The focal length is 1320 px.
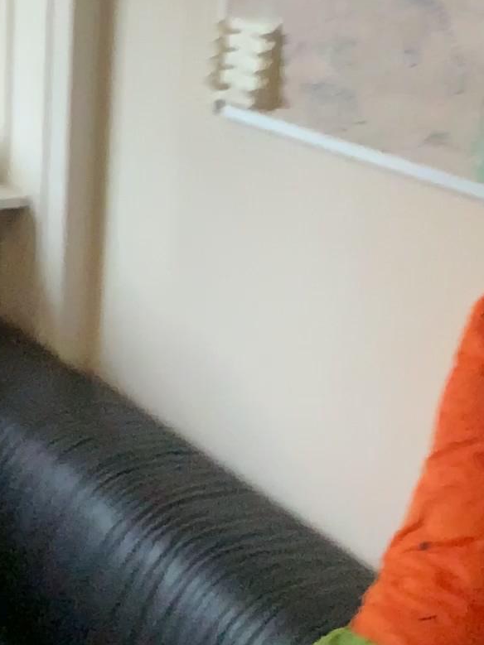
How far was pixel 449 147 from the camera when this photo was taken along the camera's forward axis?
1759mm

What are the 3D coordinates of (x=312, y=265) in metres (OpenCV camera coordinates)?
(0.11, -0.09, 2.07)

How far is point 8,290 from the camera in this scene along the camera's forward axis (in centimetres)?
313

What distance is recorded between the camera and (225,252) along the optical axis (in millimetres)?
2288

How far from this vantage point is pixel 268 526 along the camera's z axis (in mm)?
2001

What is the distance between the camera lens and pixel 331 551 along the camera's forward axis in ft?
6.42

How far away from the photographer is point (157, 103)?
2438mm

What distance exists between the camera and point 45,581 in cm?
220

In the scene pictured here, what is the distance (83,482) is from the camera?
2175 mm

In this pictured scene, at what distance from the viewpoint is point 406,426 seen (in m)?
1.93
